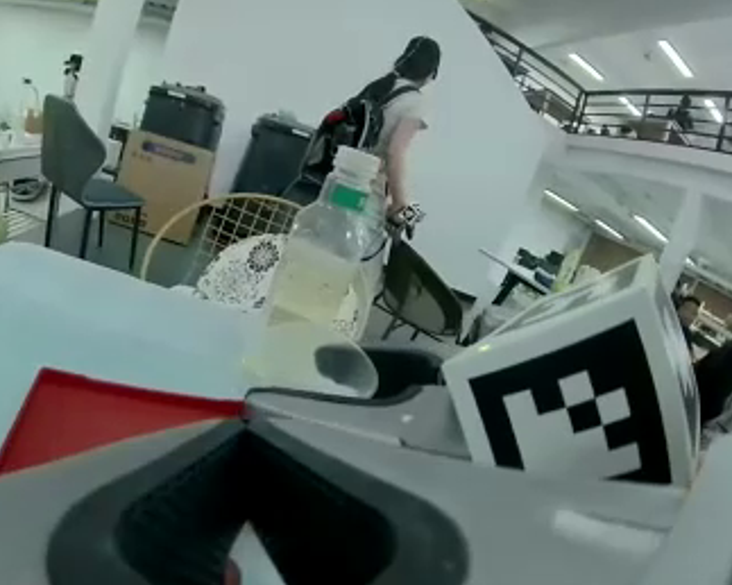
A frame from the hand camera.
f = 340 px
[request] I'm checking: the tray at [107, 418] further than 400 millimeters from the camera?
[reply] No.
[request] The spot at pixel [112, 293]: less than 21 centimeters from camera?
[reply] No.
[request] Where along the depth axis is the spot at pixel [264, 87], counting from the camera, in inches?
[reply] 96.6 inches.
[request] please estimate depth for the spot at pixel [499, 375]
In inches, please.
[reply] 4.3 inches.
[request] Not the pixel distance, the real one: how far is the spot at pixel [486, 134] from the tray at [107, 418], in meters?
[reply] 3.787 meters.
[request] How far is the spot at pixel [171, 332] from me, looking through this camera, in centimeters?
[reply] 33.2 centimeters.
